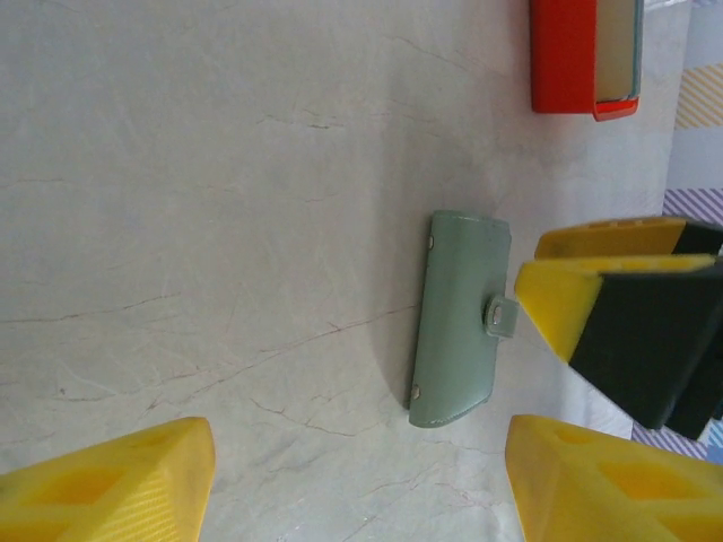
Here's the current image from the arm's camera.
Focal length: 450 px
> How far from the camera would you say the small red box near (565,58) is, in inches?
10.1 in.
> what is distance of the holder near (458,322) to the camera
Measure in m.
0.215 m.
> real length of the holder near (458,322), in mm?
105 mm.
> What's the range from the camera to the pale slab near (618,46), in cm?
26.8 cm.
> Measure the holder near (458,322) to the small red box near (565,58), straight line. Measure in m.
0.172 m.
